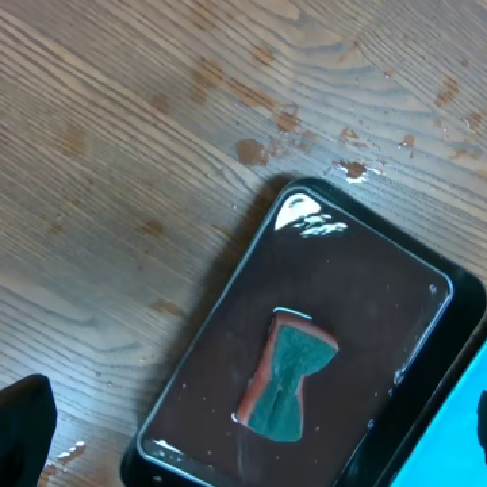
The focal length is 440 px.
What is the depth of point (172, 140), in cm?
33.1
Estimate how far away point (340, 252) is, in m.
0.355
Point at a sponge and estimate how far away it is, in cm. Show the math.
Location: (287, 376)
Edges: (262, 435), (310, 324)
Span in pixels = √((310 - 262)² + (435 - 324)²) = 121 px
True span ≈ 9.4 cm
Depth = focal length · true span / span in pixels = 440 · 9.4 / 121 = 34.2 cm
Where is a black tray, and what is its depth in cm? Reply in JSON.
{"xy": [375, 286], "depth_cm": 36.3}
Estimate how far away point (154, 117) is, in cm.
32.8
